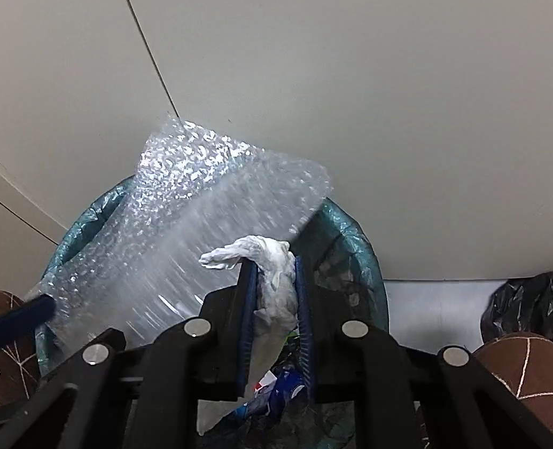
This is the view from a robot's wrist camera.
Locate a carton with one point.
There isn't a carton in this view.
